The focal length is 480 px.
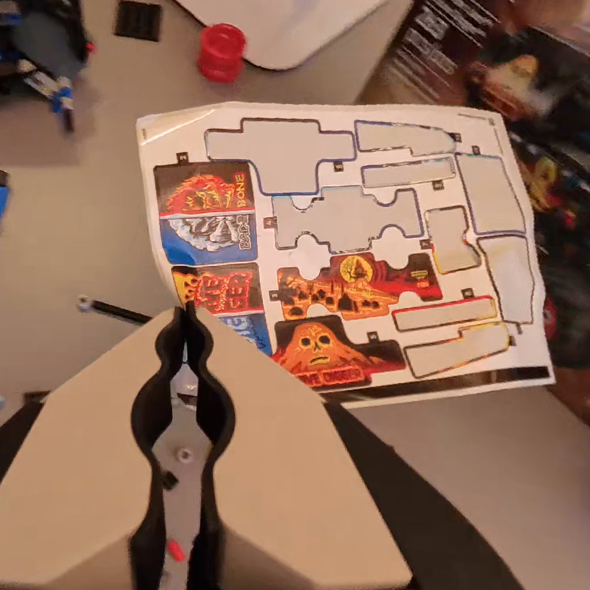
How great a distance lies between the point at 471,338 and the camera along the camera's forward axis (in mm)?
177

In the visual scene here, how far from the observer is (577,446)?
1.040ft

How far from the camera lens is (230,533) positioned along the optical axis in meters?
0.066

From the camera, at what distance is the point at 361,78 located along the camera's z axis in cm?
39.7

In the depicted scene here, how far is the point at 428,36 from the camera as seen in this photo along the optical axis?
0.248 meters

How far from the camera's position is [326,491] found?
0.250ft

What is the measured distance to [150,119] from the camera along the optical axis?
165mm

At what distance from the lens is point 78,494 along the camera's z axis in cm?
6.6

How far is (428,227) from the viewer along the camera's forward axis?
0.185 m
